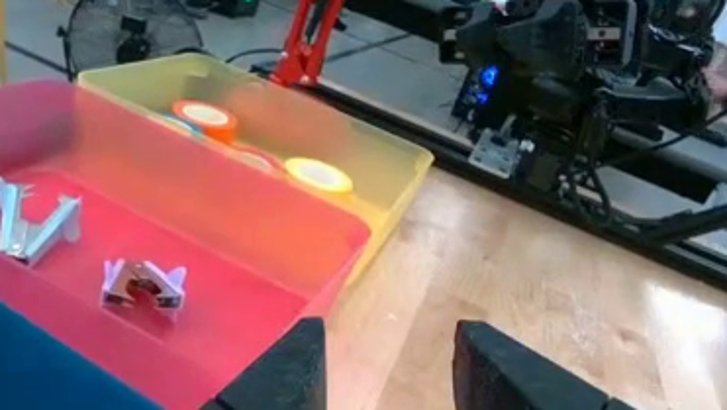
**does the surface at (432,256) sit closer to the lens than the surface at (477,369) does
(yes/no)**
No

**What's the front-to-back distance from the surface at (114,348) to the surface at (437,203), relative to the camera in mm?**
412 millimetres

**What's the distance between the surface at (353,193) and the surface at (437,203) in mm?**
102 millimetres

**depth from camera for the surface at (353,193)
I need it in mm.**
604 millimetres

